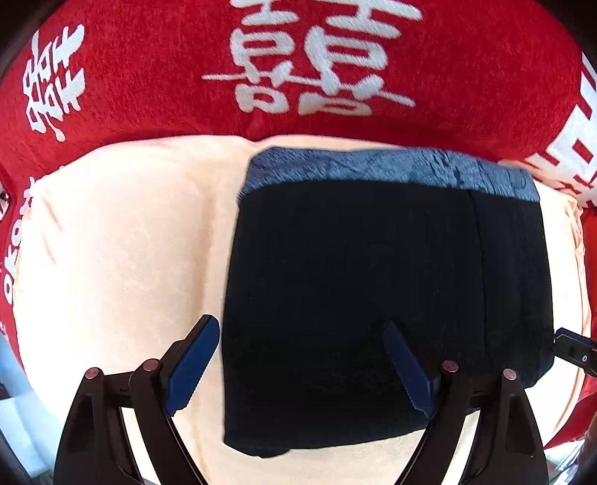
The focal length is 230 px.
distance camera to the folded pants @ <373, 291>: 0.128 metres.
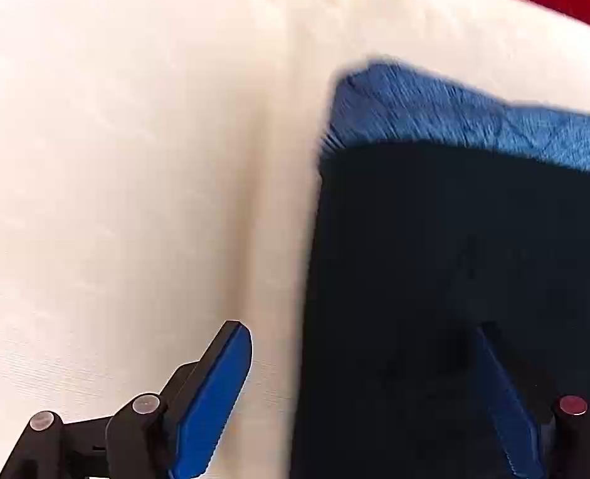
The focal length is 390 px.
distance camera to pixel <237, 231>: 0.168 metres.
